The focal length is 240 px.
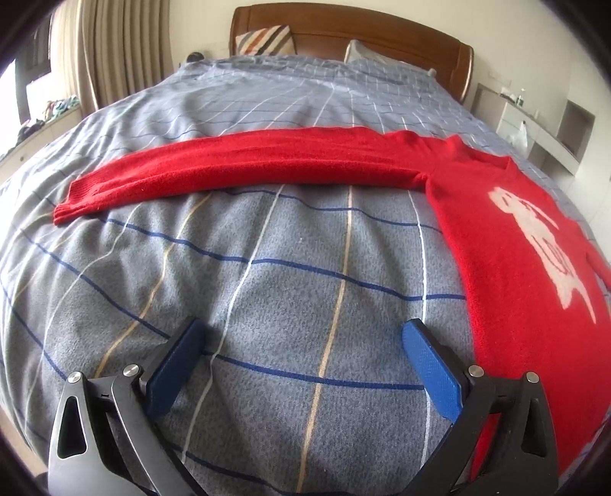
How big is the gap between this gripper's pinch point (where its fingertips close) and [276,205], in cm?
6.6

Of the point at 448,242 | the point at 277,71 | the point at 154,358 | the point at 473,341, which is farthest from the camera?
the point at 277,71

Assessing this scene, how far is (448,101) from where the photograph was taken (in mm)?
830

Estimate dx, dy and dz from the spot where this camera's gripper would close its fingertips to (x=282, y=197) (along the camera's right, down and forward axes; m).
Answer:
(-0.013, -0.071, 0.017)

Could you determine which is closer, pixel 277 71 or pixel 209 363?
pixel 209 363

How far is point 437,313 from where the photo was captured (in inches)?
3.84

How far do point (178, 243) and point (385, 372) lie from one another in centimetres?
12.2

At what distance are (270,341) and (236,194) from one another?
0.329ft

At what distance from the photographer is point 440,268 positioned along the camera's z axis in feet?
0.383

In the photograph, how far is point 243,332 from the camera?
0.289ft

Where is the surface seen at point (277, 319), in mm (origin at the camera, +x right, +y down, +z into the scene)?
(-10, 27, 93)

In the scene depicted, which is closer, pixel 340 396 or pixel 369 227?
pixel 340 396

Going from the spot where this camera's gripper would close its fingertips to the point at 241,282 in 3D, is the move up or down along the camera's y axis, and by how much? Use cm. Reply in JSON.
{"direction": "up", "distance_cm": 2.2}

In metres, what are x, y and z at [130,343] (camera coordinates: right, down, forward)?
(-0.077, 0.041, 0.080)

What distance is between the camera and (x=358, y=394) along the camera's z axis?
7.5 centimetres

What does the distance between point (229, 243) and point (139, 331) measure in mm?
66

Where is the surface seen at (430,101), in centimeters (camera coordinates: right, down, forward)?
(55.0, -65.5, 75.3)

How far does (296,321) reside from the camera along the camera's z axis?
0.093 meters

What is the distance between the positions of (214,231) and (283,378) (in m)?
0.088

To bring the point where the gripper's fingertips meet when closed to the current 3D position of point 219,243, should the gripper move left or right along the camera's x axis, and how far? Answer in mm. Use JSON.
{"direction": "left", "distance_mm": 44}

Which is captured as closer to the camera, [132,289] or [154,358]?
[154,358]

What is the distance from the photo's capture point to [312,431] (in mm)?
66

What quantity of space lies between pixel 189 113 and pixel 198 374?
340mm

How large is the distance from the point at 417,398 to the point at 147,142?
0.331 metres

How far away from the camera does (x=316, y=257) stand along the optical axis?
0.116 m

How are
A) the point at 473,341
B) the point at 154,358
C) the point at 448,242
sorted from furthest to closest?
the point at 448,242 > the point at 473,341 > the point at 154,358

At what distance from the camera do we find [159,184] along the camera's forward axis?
0.138 m
